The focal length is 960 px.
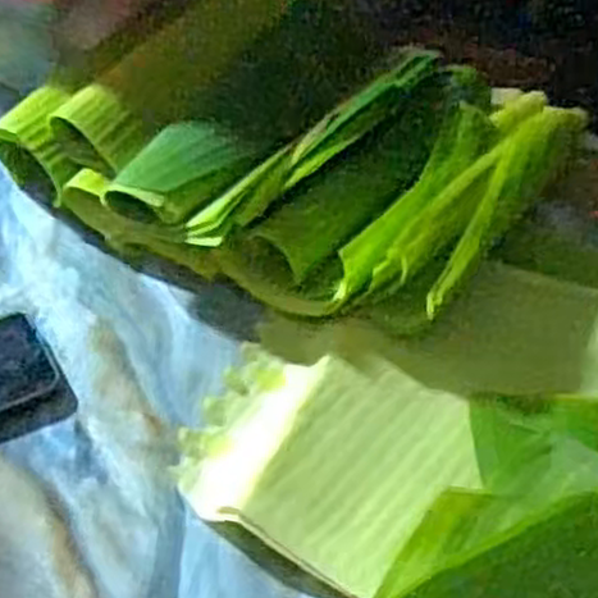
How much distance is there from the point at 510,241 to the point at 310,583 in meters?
0.286

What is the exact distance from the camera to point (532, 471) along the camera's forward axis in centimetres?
55.9

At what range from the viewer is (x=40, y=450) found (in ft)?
1.836

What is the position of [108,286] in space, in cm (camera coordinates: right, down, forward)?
(-13.3, -0.9, 66.0)

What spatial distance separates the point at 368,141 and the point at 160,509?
286 millimetres

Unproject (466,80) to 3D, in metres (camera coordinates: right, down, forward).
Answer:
(0.128, -0.168, 0.755)

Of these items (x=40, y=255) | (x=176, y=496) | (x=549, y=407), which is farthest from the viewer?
(x=40, y=255)

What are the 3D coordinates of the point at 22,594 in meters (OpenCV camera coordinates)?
(-0.146, 0.157, 0.499)

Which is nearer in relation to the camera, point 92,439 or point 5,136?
point 92,439

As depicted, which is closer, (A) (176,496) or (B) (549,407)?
(A) (176,496)

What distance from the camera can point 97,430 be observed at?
22.57 inches

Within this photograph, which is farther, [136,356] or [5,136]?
[5,136]

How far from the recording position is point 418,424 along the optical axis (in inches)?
23.08

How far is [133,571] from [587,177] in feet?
1.421

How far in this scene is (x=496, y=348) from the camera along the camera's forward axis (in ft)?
2.075

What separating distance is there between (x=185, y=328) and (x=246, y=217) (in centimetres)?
8.5

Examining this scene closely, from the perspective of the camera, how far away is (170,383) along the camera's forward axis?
602mm

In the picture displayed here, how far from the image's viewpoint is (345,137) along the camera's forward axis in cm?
66.9

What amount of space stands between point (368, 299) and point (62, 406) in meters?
0.201

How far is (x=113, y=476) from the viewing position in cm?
55.1

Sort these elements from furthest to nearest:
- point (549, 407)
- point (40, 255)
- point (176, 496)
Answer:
1. point (40, 255)
2. point (549, 407)
3. point (176, 496)

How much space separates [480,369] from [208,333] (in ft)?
0.576

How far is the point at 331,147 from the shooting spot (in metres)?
0.661
